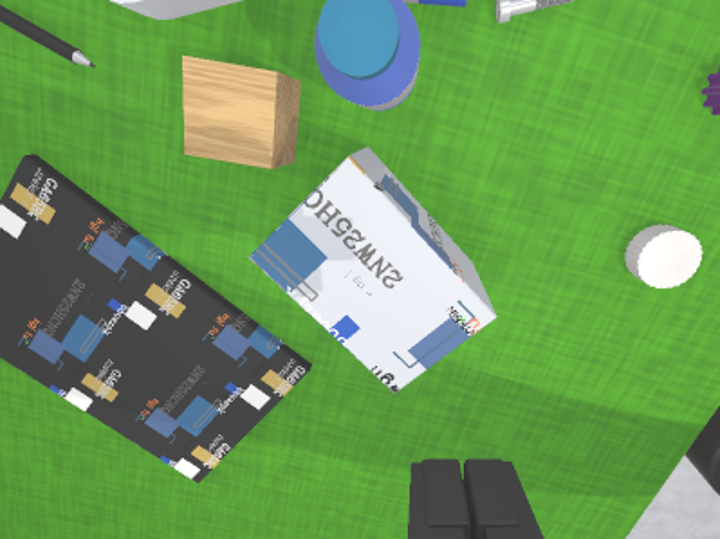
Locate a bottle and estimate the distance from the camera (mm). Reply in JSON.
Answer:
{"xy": [369, 45], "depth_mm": 157}

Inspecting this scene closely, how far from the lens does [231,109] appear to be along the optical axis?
227 millimetres

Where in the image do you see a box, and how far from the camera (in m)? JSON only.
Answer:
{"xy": [378, 271], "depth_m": 0.202}

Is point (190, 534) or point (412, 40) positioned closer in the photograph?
point (412, 40)

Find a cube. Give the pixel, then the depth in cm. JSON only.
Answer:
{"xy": [239, 114], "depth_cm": 22.7}

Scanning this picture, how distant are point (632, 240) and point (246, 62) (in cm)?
28.0

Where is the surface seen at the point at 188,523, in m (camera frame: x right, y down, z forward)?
(-0.168, 0.253, 0.411)

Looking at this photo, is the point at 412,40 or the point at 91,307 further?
the point at 91,307

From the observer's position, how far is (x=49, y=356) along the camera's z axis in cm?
34.7

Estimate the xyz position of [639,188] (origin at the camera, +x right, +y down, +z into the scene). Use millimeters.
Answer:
(186, -54, 258)

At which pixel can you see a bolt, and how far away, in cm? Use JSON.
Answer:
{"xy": [533, 2], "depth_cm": 22.6}

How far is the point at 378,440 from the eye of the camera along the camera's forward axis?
0.351 metres

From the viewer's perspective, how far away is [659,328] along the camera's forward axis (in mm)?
287

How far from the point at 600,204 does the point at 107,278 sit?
0.355 m

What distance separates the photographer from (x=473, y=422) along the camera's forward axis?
0.334m

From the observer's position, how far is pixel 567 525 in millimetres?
359

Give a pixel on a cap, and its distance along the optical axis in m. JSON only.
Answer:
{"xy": [663, 256], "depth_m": 0.254}

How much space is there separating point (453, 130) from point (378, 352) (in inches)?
5.91

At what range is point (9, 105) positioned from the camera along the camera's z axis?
0.293 meters

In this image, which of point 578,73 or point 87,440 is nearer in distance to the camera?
point 578,73

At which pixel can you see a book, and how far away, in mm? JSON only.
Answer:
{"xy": [118, 325], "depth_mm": 330}

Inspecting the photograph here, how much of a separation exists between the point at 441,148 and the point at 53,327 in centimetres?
32.5

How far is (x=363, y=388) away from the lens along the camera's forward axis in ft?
1.098
